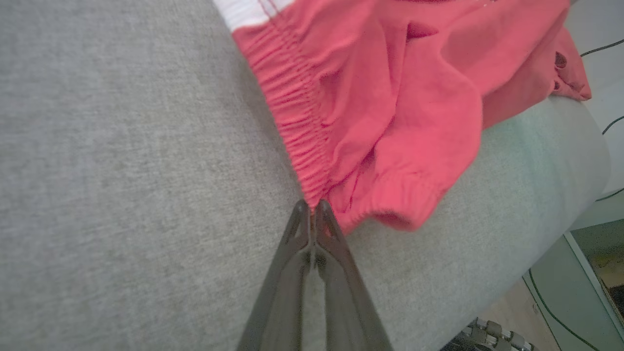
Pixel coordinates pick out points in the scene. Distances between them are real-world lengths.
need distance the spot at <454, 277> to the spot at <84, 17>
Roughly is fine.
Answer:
9 in
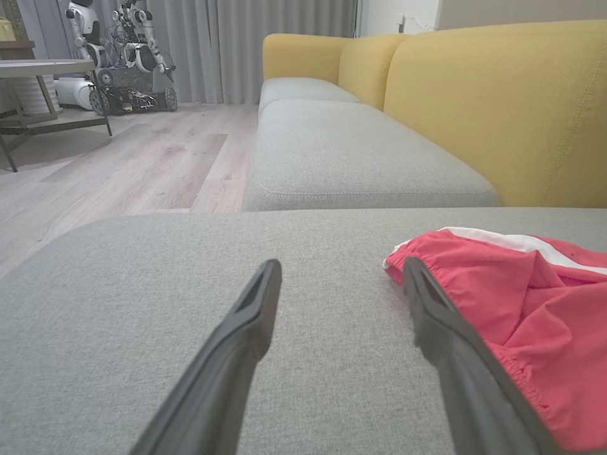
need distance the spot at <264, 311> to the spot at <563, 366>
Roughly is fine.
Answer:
9 in
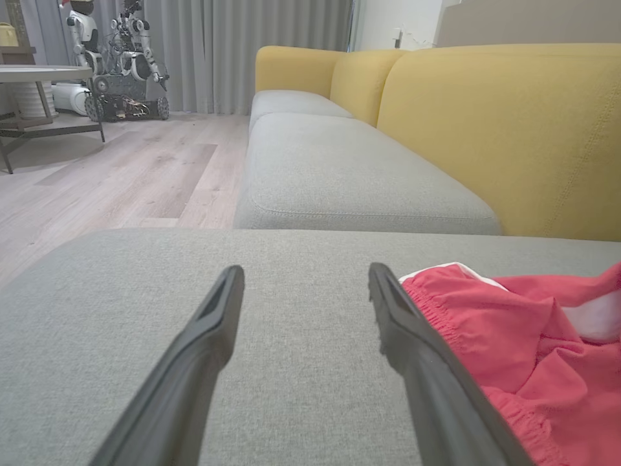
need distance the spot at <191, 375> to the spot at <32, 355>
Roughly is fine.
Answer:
10 in
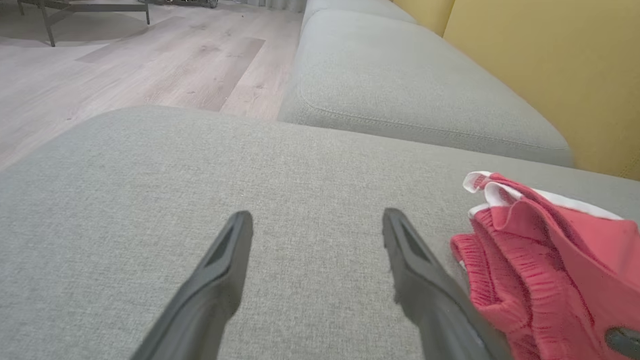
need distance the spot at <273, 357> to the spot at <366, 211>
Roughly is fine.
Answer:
5 in
